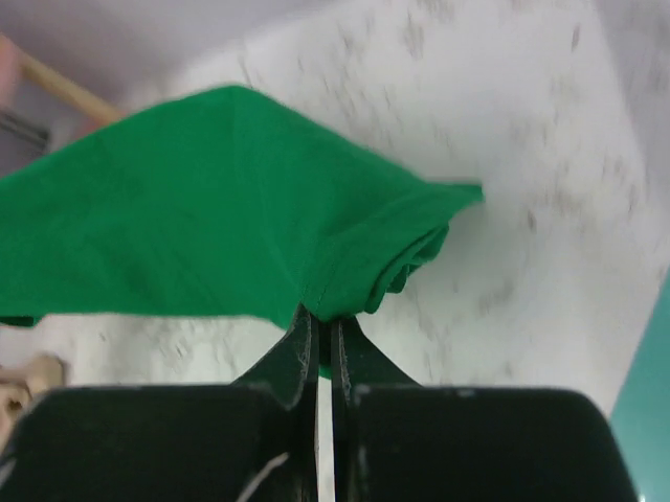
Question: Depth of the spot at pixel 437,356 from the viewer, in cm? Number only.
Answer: 33.4

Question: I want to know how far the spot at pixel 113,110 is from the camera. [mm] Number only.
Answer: 622

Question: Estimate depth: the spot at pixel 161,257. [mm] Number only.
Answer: 303

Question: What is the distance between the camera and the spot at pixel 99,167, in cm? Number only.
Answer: 31.9

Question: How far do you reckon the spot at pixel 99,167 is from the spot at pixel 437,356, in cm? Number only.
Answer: 30.9

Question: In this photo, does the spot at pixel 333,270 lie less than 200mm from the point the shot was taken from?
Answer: yep

